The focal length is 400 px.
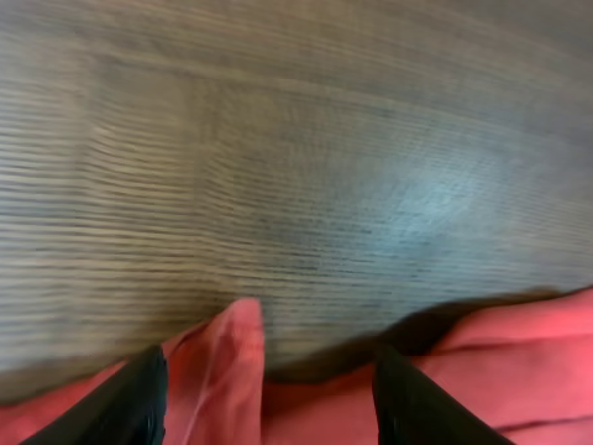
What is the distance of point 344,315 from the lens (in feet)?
0.524

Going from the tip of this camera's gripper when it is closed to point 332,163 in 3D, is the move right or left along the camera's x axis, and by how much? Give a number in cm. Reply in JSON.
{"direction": "right", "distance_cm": 2.0}

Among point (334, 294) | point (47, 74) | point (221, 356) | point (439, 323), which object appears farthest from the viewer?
point (439, 323)

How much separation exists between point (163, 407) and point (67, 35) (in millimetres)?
104

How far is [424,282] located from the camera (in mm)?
174

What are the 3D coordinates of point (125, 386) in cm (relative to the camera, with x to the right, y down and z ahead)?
(-3.1, 2.9, 7.0)

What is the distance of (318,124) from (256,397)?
9.8 centimetres

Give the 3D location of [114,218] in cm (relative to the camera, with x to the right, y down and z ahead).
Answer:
(-5.7, -0.1, 12.1)

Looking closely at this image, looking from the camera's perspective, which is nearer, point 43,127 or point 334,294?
point 43,127

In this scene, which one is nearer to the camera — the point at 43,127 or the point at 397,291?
the point at 43,127

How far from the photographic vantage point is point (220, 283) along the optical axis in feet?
0.452

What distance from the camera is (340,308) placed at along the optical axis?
0.520ft

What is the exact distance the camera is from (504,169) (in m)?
0.184

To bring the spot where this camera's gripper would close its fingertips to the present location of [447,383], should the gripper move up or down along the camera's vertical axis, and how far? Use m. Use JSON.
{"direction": "down", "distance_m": 0.028}

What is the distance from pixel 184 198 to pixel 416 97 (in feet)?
0.323

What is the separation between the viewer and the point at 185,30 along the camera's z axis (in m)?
0.123

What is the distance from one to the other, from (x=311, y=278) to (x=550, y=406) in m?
0.129

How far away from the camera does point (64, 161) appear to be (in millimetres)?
114

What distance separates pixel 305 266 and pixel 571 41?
6.43 inches

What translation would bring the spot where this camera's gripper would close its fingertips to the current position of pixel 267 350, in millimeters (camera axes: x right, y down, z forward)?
(-4, 13, 53)

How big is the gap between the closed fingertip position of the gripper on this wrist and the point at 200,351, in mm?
45

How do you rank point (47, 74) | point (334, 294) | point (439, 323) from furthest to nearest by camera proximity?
point (439, 323) > point (334, 294) > point (47, 74)

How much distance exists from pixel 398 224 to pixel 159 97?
0.102 m

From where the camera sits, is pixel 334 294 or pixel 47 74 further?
pixel 334 294

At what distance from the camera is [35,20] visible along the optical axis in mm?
107

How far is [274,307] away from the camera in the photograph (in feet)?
0.482

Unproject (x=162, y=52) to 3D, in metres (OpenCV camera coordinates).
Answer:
(-0.041, -0.052, 0.121)
